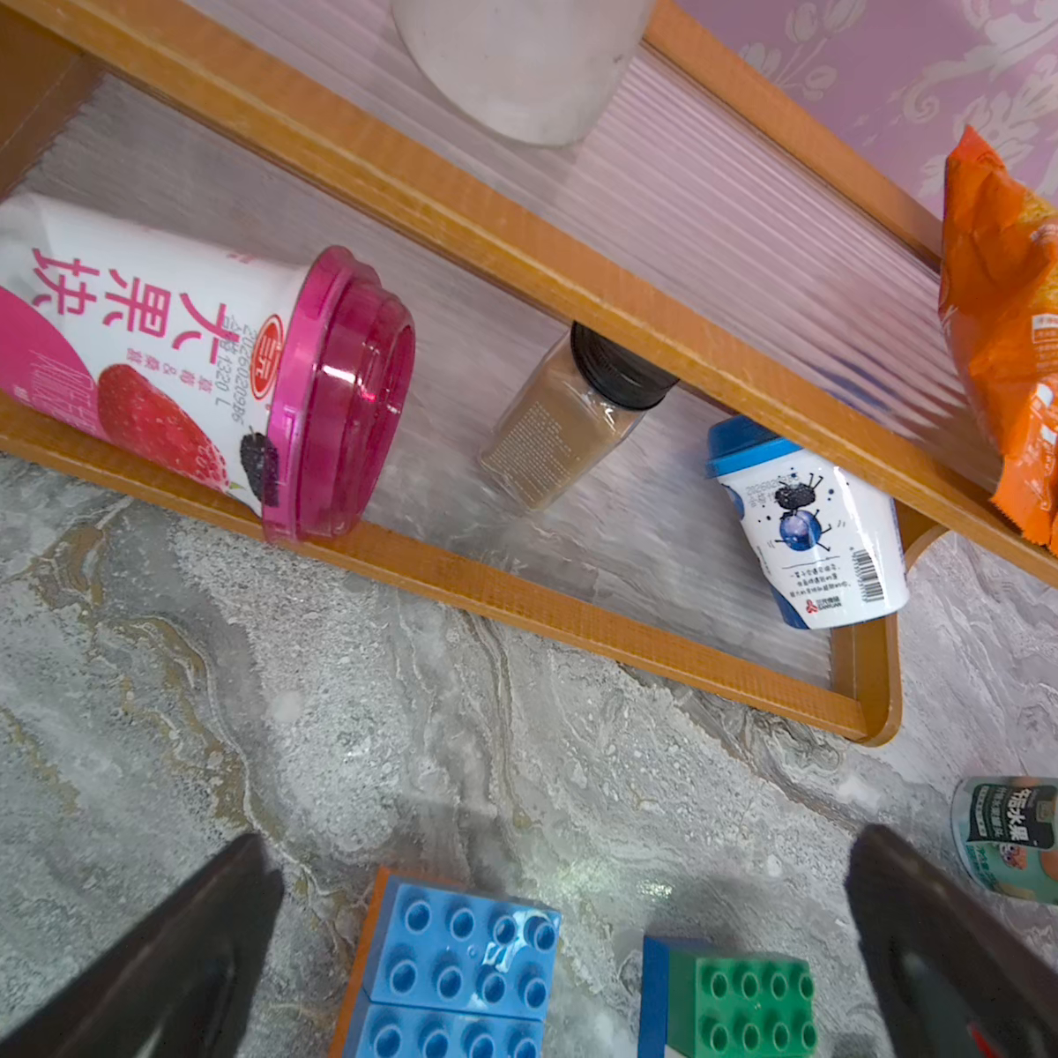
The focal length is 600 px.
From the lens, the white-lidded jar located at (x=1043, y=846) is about 34 cm away.
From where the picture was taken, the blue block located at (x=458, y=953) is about 20 cm away.
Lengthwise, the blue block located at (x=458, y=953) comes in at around 7 cm.
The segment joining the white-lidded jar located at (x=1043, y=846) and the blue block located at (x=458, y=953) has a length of 34 cm.
